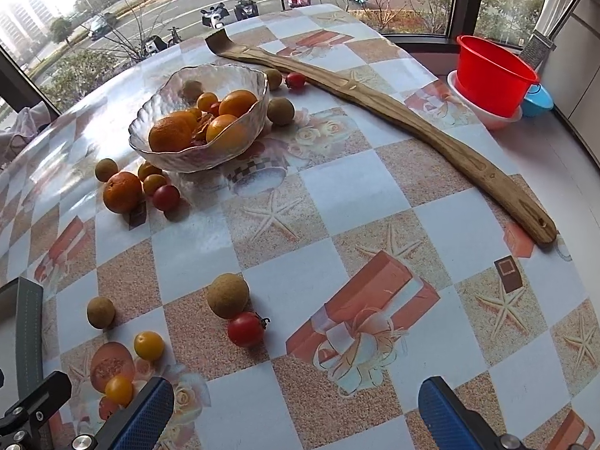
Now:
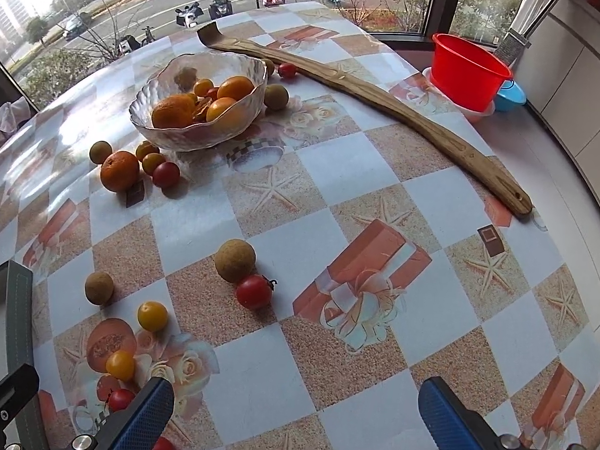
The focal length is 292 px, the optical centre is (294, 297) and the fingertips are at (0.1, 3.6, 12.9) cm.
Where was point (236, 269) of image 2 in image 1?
[227, 306]
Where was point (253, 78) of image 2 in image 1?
[256, 92]
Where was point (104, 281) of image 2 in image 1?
[104, 307]
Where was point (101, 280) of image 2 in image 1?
[102, 306]
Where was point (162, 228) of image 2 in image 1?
[162, 254]
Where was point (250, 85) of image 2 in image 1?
[252, 99]
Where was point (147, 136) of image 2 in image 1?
[146, 158]
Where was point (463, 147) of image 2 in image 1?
[483, 166]
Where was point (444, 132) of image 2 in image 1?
[462, 149]
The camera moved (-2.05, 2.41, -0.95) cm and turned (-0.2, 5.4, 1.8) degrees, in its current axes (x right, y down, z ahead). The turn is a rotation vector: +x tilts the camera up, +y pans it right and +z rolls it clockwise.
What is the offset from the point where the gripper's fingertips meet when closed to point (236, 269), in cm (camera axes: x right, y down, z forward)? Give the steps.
Same point in image 1: (227, 306)
Lens distortion: small
Corrected for the turn = (227, 306) rotated by (0.2, -5.4, -1.8) degrees = (198, 308)
Disparity in y = 308 - 269 = 39 px
Pixels from centre = 308 - 297 = 11 px
Depth = (focal length × move down - pixels from centre × move ahead) / disparity = (292 × 2.41 - 11 × (-0.95)) / 39 = (703.72 - (-10.45)) / 39 = 714.17 / 39 = 18.3 cm
Right of the camera = (x - centre x) × depth / focal length = (236 - 294) × 18.3 / 292 = -3.6 cm
Down from the camera = (y - centre y) × depth / focal length = (269 - 297) × 18.3 / 292 = -1.8 cm
From the fingertips = (right, down, depth) - fingertips = (-3.6, -1.8, 18.3) - (0.1, 3.6, 12.9) = (-3.7, -5.4, 5.4) cm
Between the fingers? no
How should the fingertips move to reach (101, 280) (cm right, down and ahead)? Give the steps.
Same point in image 1: (102, 306)
Lens distortion: too large to triangulate
Depth ≈ 18.5 cm
Right of the camera ≈ -14.5 cm
Down from the camera ≈ -1.3 cm
From the fingertips = (right, down, depth) - fingertips = (-14.5, -1.3, 18.5) - (0.1, 3.6, 12.9) = (-14.6, -4.9, 5.6) cm
Between the fingers? no
